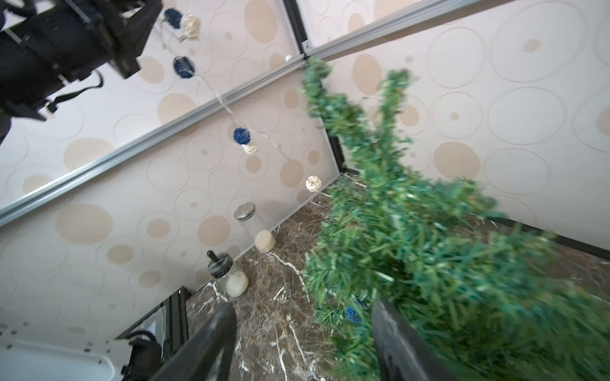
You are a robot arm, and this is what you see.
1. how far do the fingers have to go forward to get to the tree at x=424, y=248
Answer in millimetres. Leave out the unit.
40
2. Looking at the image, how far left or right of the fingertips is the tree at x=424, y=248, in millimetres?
73 right
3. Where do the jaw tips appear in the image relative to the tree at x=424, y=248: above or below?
below
